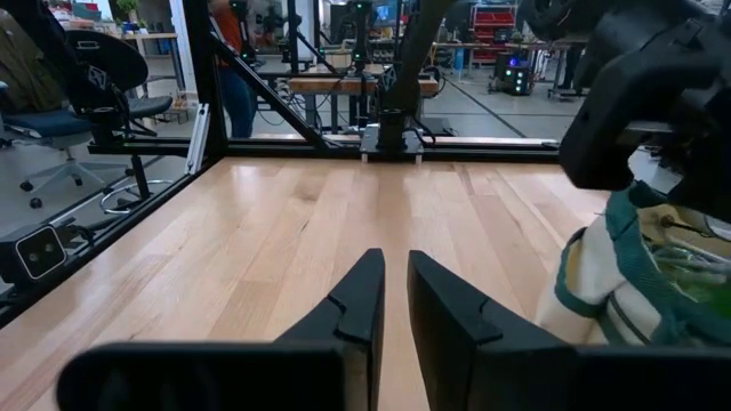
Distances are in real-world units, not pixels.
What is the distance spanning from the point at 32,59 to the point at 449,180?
3017 millimetres

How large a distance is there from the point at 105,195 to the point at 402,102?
2705mm

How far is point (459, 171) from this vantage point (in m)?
0.697

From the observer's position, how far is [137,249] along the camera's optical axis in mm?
446

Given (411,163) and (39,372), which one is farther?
(411,163)

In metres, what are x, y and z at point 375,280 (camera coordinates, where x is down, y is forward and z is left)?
(0.017, 0.084, -0.003)

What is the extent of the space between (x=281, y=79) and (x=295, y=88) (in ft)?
0.537

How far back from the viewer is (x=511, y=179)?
66.1 centimetres

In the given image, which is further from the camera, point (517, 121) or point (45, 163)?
point (517, 121)

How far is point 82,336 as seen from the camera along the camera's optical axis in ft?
1.043

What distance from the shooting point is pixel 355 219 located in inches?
20.48

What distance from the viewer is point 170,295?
0.369 metres

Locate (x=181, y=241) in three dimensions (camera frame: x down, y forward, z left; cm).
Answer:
(4.7, 46.3, 22.9)

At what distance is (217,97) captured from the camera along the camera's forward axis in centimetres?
73.3

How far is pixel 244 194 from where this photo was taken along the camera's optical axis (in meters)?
0.598

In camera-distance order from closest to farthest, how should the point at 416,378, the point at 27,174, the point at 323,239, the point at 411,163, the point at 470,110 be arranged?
the point at 416,378
the point at 323,239
the point at 411,163
the point at 27,174
the point at 470,110

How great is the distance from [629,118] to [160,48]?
6.187 metres
